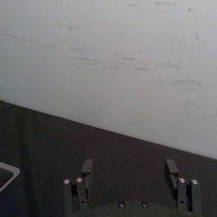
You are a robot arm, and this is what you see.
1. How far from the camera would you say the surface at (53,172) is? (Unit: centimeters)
31.9
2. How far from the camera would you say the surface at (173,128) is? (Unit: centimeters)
39.6
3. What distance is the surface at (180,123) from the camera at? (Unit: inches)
15.2
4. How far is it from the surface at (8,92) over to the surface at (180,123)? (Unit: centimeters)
45.7
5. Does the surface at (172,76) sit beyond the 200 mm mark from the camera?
Yep
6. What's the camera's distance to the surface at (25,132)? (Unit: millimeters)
405
